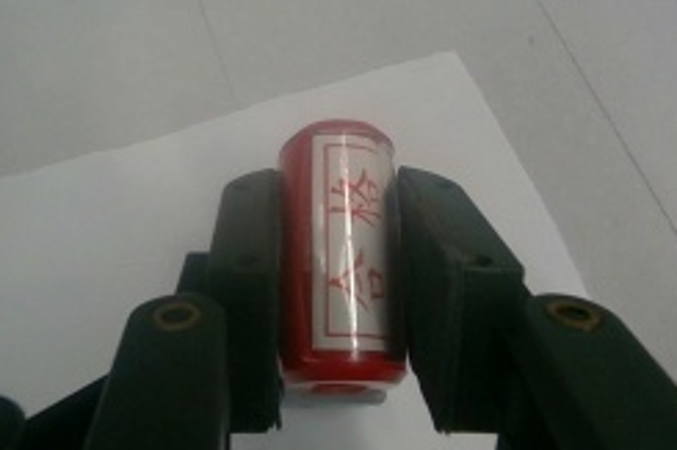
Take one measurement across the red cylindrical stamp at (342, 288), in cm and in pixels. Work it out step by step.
Physical size: about 4.2 cm
Opposite edges: (340, 122), (344, 393)
Size in pixels = sqrt((344 - 340)^2 + (393 - 122)^2) = 271 px
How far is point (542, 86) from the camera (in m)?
0.160
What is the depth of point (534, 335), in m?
0.067
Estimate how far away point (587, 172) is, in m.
0.152
